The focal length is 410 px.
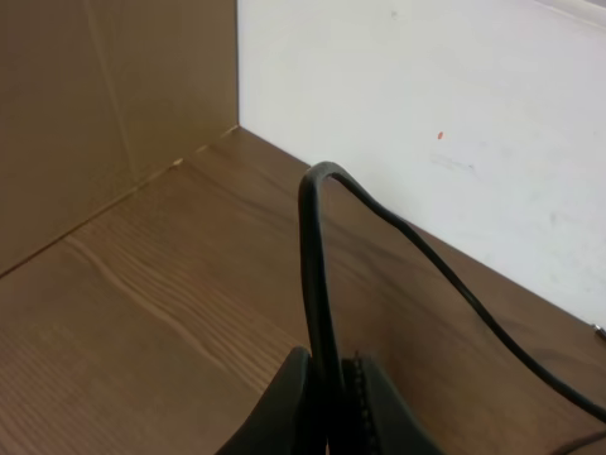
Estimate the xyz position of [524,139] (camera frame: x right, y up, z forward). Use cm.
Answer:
(26.7, 10.6, 47.4)

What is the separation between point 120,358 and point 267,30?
482mm

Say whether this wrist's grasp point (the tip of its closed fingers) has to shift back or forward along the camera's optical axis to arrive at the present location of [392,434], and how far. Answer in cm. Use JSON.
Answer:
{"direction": "back", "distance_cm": 3.7}

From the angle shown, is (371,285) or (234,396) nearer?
(234,396)

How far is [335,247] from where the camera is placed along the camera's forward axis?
0.613 meters

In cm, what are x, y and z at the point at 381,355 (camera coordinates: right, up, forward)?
(10.0, -16.1, 50.8)

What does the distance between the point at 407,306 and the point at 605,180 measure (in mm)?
285

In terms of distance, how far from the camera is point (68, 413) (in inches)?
17.24

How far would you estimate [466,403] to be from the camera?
1.564 feet

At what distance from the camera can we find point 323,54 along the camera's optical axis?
57.4 cm

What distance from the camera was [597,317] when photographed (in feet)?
1.801

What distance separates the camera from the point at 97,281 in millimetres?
540

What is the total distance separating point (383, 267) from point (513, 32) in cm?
33.8

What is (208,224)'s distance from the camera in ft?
2.024

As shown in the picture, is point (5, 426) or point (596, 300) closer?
point (5, 426)

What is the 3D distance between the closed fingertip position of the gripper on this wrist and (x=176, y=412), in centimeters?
41.3

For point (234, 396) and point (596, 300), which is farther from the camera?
point (596, 300)

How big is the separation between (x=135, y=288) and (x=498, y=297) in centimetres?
50.1

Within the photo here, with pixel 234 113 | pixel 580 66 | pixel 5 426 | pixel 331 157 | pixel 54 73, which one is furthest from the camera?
pixel 234 113

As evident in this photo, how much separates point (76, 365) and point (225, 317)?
0.549ft

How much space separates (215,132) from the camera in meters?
0.726

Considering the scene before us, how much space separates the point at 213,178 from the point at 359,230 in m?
0.250

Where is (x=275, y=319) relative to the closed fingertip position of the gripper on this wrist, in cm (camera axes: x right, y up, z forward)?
(-4.0, -8.3, 43.3)

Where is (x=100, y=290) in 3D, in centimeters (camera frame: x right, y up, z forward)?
(-25.3, -7.9, 53.2)

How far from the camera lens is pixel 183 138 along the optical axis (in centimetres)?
67.1

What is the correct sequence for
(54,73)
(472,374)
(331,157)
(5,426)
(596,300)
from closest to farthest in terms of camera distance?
(5,426), (54,73), (472,374), (596,300), (331,157)

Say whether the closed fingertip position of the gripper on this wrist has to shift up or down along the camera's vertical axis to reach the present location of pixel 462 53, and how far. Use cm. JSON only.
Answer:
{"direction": "up", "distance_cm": 23.5}
